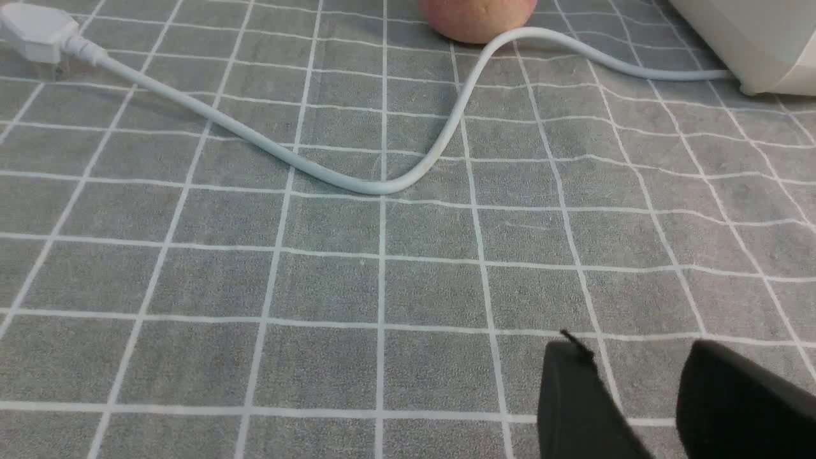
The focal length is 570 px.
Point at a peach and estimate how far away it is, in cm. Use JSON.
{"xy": [468, 20], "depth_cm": 38.0}
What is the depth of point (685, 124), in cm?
38.1
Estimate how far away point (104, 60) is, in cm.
29.4
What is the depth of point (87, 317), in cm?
20.5
